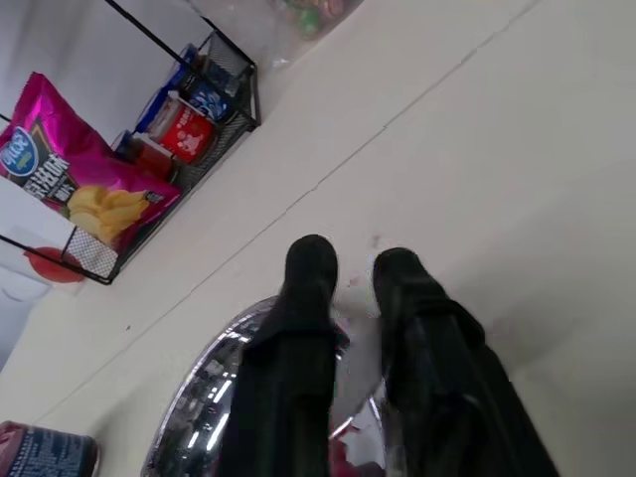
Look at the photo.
(1) Need the farther of the spot at pixel (112, 259) and the spot at pixel (253, 228) from the camera. Tell me briefly.
Solution: It's the spot at pixel (112, 259).
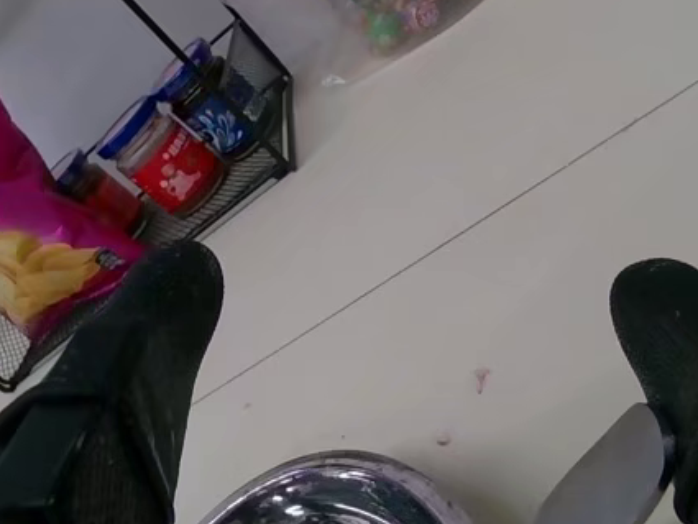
(2) Need the farther of the spot at pixel (570, 413) and the spot at pixel (240, 158) from the camera. Tell me briefly.
Solution: It's the spot at pixel (240, 158).
